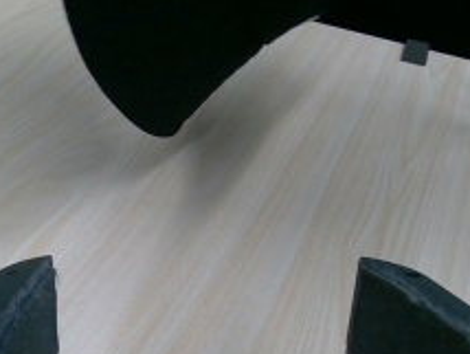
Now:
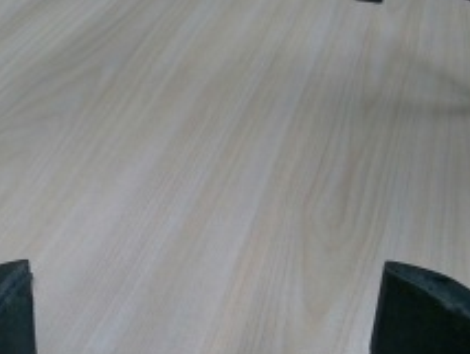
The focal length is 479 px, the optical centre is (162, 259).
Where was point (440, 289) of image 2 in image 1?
on the gripper
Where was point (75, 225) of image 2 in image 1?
[140, 236]
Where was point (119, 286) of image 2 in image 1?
[178, 294]
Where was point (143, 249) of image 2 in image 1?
[200, 264]
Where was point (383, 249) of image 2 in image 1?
hidden
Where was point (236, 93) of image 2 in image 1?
[287, 135]
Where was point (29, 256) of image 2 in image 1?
[99, 259]
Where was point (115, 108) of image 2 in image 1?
[178, 136]
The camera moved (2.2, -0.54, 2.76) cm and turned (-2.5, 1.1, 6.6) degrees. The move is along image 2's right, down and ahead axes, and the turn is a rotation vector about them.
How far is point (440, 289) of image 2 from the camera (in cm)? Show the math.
In image 1: it moves with the camera, so can't triangulate
Depth by eye: about 8.3 cm
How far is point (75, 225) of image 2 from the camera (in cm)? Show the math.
In image 1: (140, 236)
Lens distortion: small
With the camera's turn undone = (140, 236) rotated by (2.5, -1.1, -6.6) degrees = (127, 218)
Shift in x = 127 - 75 = 52 px
Pixels from centre = 127 - 162 = -35 px
Depth = (focal length * move right - pixels from centre * move ahead) / shift = (479 * 2.2 - (-35) * 2.76) / 52 = (1053.8 - (-96.6)) / 52 = 1150.4 / 52 = 22.1 cm
